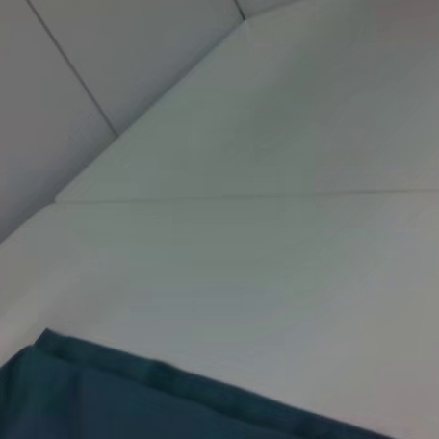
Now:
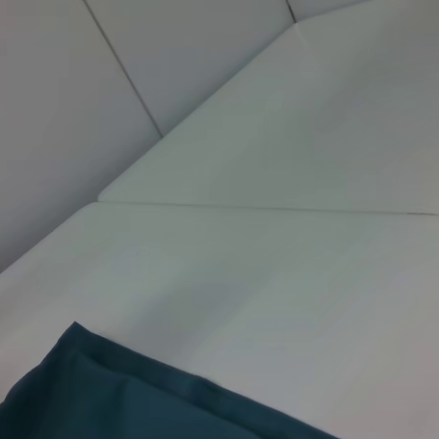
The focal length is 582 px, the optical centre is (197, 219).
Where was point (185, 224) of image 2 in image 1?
[141, 218]
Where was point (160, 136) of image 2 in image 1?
[115, 135]
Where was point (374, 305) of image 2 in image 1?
[322, 279]
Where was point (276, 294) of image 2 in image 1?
[230, 276]
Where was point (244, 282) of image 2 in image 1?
[199, 268]
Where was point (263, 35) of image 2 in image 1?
[213, 33]
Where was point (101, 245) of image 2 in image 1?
[58, 244]
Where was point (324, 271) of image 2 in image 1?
[275, 251]
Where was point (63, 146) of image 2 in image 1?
[16, 149]
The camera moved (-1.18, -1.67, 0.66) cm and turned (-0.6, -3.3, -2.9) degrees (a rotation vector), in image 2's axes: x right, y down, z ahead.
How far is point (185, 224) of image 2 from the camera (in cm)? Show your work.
Match in image 1: (141, 218)
Lens distortion: small
With the camera's turn undone = (141, 218) rotated by (0.6, 3.3, 2.9) degrees = (175, 210)
Parallax in y = 210 − 224 = -14 px
Pixels from centre = 210 − 219 = -9 px
Depth = (focal length × move down − pixels from centre × move ahead) ÷ parallax = (582 × (-1.67) − (-9) × 0.66) ÷ (-14) = (-971.94 − (-5.94)) ÷ (-14) = -966 ÷ (-14) = 69.0 cm
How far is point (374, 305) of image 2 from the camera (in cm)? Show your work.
Match in image 1: (322, 279)
Lens distortion: small
With the camera's turn undone = (322, 279) rotated by (0.6, 3.3, 2.9) degrees = (354, 281)
Parallax in y = 281 − 305 = -24 px
Pixels from centre = 281 − 219 = 62 px
Depth = (focal length × move down − pixels from centre × move ahead) ÷ parallax = (582 × (-1.67) − 62 × 0.66) ÷ (-24) = (-971.94 − 40.92) ÷ (-24) = -1012.86 ÷ (-24) = 42.2 cm
